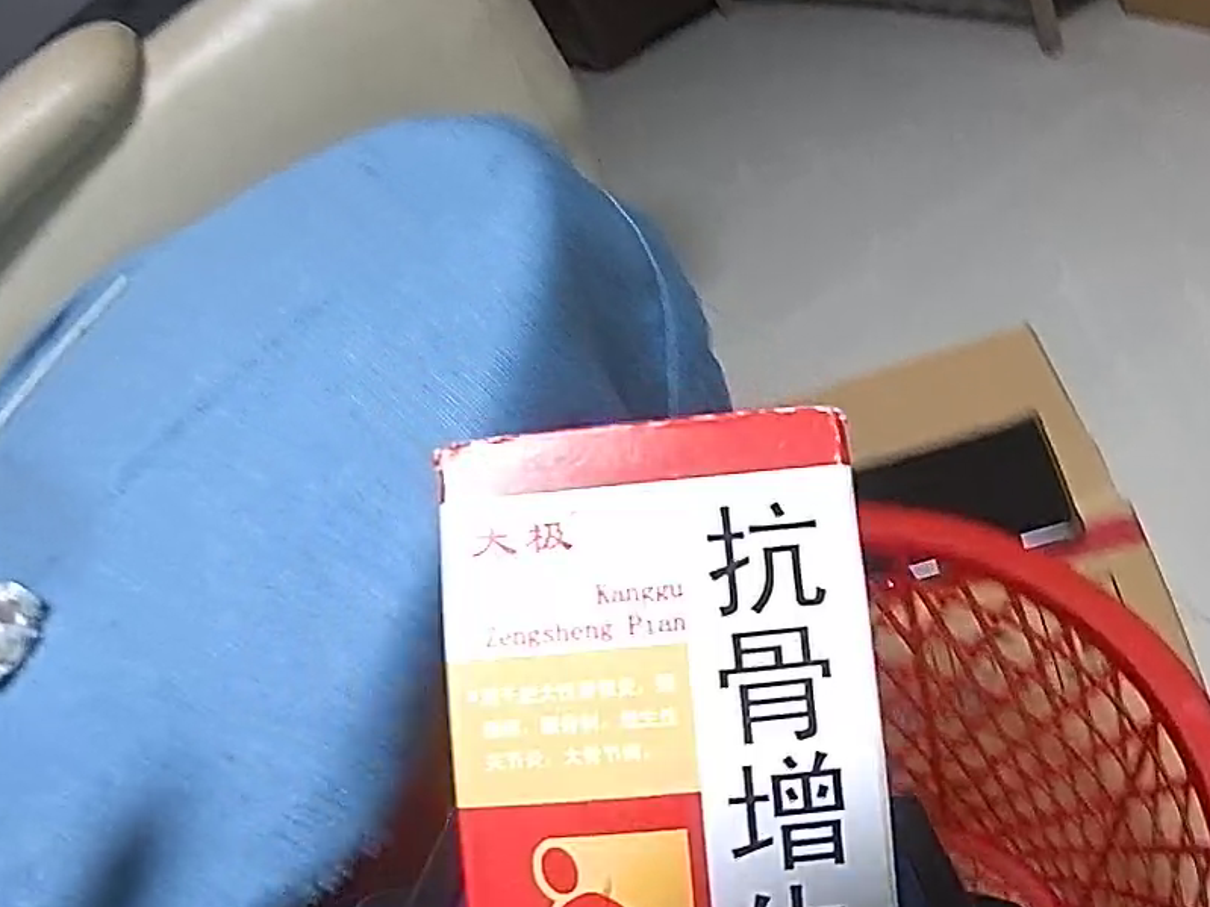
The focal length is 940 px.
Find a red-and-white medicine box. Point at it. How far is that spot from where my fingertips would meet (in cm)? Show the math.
Where the fingertips would meet: at (686, 822), depth ≈ 12.9 cm
Red-and-white medicine box: at (667, 785), depth ≈ 9.6 cm
Ahead = object depth - fingertip depth = 9.6 - 12.9 = -3.3 cm
Right of the fingertips ≈ -0.2 cm
Down from the fingertips ≈ -1.4 cm
Straight-line distance = √(ahead² + right² + down²) = √((-3.3)² + (-0.2)² + (-1.4)²) = 3.6 cm
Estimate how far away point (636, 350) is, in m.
0.368
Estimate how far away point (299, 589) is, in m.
0.263
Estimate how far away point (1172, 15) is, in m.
1.390
